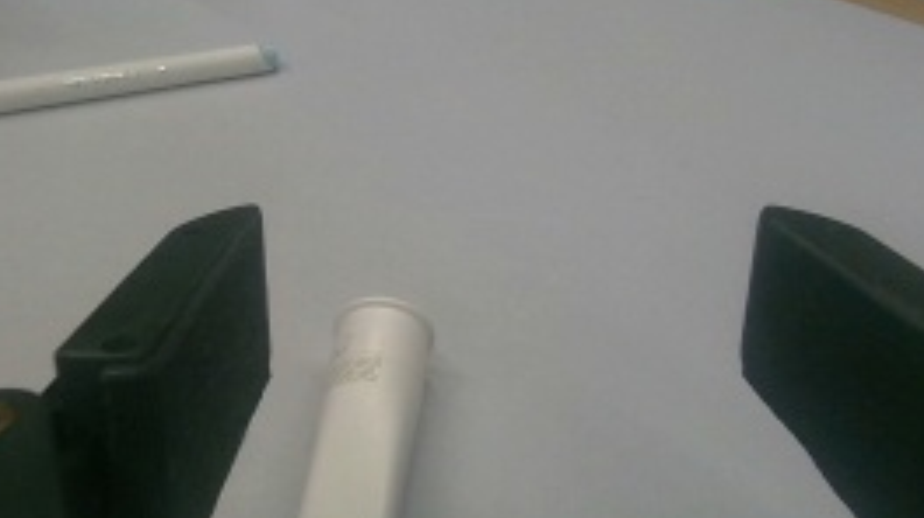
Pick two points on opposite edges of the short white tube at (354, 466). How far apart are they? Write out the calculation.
Actual span ≈ 1.9 cm
Opposite edges: (316, 458), (405, 477)
Span in pixels = √((405 - 316)² + (477 - 458)²) = 91 px
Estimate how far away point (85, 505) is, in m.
0.067
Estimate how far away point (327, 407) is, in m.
0.174
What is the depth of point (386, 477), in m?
0.160
